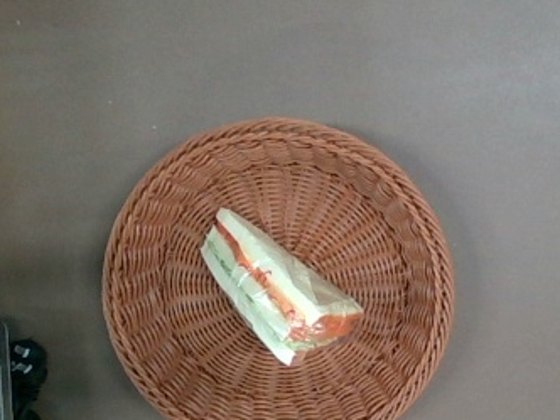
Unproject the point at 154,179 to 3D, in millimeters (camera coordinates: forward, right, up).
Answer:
(556, -99, 23)

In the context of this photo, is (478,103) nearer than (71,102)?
Yes

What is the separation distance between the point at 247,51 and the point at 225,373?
0.947 ft

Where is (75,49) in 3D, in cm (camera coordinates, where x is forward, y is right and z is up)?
(61.1, -17.2, 13.5)

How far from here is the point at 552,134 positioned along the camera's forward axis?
0.57 m

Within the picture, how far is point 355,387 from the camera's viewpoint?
588 mm

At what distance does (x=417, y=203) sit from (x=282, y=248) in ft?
0.44

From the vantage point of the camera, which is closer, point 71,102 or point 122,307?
point 122,307

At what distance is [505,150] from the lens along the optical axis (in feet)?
1.89

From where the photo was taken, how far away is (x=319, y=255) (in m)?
0.59

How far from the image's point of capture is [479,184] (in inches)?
22.91

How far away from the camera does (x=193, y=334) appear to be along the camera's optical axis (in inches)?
23.99

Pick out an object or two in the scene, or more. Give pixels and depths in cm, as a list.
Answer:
- basket (154, 350): 59.3 cm

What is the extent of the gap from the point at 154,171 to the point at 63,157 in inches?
4.48

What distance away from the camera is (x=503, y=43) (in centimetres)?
56.8

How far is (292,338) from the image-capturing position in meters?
0.50

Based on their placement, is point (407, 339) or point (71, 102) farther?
point (71, 102)

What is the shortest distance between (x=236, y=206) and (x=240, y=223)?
0.124 ft
